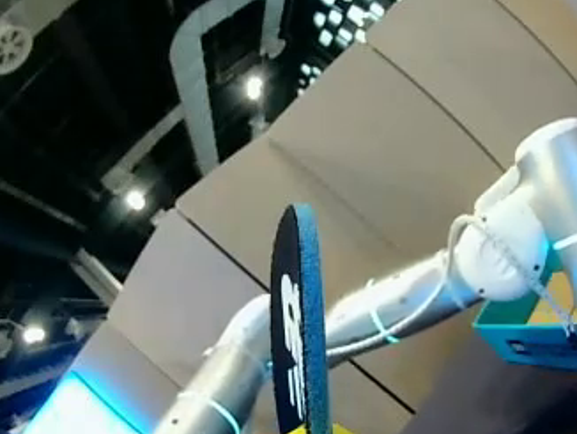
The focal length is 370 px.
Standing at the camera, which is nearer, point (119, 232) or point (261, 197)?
point (261, 197)

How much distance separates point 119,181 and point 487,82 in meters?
5.740

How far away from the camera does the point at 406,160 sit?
78.67 inches

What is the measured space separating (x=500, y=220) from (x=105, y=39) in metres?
4.807

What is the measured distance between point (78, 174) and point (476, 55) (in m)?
5.580

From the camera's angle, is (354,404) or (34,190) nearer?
(354,404)

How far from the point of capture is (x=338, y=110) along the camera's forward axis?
203.0cm

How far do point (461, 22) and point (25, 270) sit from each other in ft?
21.454

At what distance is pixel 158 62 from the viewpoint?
15.995ft

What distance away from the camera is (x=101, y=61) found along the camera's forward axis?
4.055 metres

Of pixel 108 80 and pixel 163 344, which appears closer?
pixel 163 344

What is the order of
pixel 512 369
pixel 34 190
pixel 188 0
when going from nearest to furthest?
pixel 512 369 < pixel 188 0 < pixel 34 190

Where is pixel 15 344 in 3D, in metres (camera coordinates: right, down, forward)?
(-5.361, 2.086, 5.465)

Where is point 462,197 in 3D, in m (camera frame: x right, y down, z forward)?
(0.984, -0.142, 1.970)

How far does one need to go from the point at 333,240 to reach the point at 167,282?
872 mm

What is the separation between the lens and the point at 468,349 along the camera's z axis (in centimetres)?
92.8

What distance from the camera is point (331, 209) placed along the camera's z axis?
198.3cm

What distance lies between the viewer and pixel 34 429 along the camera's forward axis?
4.698ft

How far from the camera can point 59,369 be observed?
19.280ft

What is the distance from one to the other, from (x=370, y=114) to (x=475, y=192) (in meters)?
0.742

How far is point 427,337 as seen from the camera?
5.924 ft

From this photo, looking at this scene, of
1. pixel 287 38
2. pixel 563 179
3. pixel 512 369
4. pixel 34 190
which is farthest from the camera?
pixel 287 38

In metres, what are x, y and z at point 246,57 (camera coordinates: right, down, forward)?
(-0.755, -2.804, 6.083)
